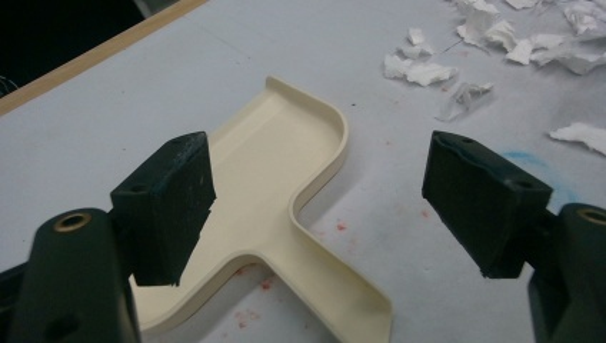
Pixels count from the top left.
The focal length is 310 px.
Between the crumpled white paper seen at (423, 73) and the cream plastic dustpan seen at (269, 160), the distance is 13.3 cm.
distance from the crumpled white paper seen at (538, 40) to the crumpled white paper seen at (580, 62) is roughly 3.3 cm
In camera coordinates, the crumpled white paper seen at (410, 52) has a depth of 24.9 cm.
